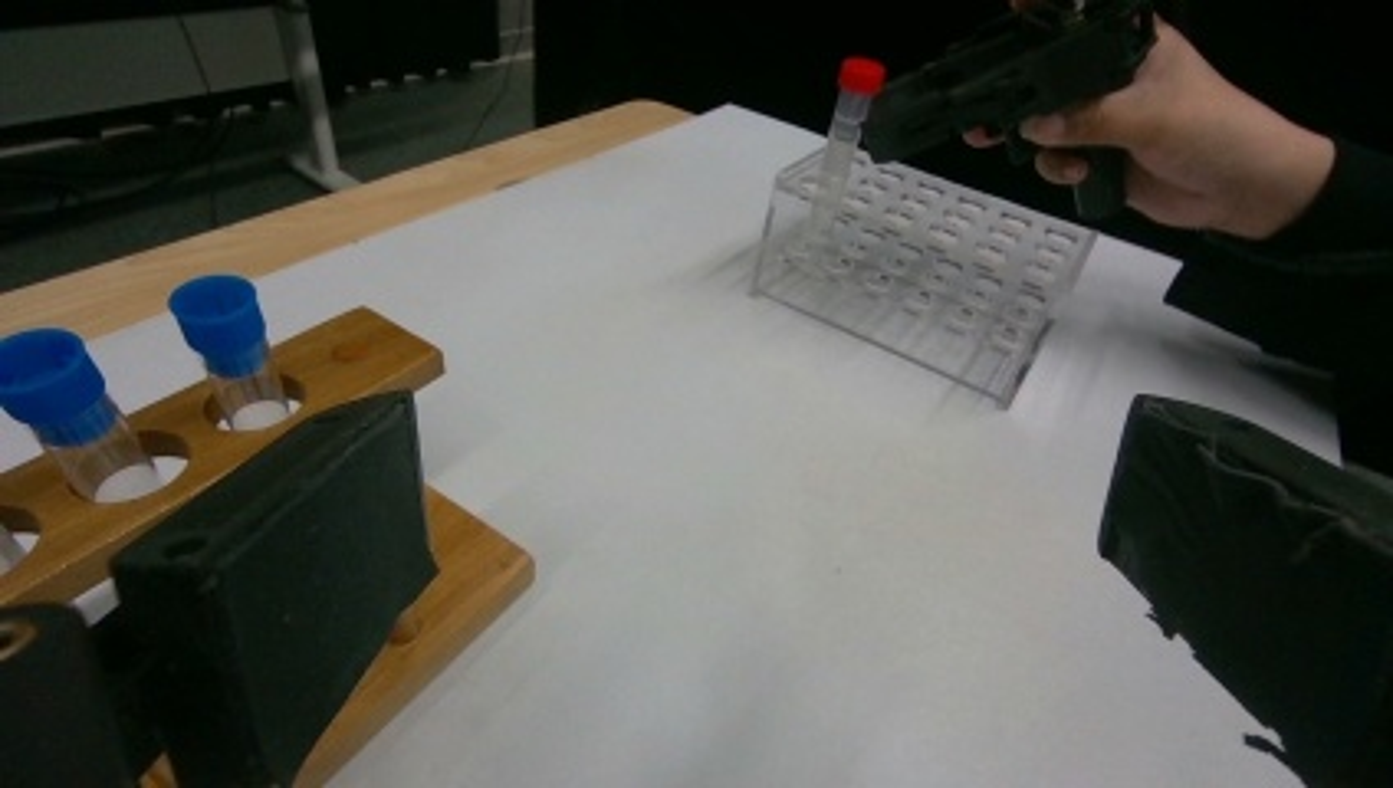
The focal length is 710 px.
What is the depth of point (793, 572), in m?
0.264
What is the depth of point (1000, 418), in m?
0.355
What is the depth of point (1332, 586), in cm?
6.0
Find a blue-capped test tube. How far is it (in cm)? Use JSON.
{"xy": [215, 306], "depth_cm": 15.3}
